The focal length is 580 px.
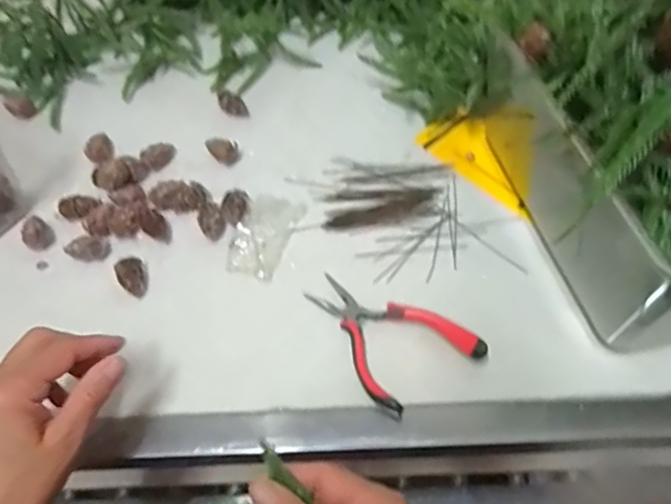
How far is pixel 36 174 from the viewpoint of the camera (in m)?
0.591

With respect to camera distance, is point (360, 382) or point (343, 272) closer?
point (360, 382)

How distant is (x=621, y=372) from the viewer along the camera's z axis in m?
0.433

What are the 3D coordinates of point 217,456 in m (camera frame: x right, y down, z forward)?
(-0.087, 0.150, 0.423)

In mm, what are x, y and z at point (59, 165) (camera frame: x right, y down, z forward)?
(-286, -90, 598)

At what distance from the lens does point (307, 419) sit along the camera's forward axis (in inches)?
16.93

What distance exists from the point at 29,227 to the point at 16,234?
0.099 feet

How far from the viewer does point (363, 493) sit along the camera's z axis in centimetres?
31.2

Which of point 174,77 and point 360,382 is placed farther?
point 174,77

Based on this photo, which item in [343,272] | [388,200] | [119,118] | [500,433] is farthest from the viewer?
[119,118]

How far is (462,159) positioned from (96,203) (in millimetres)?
357

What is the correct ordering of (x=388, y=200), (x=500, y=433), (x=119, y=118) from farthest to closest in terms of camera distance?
(x=119, y=118) > (x=388, y=200) > (x=500, y=433)

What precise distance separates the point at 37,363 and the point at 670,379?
440 millimetres

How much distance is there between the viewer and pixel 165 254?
1.732 feet

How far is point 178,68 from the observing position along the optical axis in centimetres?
68.8

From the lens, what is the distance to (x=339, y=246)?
1.708 ft

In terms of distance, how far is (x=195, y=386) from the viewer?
455mm

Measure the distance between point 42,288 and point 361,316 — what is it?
28.5 cm

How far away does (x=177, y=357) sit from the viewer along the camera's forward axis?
0.469 meters

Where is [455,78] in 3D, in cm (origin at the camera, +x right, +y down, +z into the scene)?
(11.2, -16.2, 54.1)

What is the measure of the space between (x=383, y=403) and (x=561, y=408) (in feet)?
0.432

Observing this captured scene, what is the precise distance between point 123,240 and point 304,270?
0.571 ft

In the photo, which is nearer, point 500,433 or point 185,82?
point 500,433
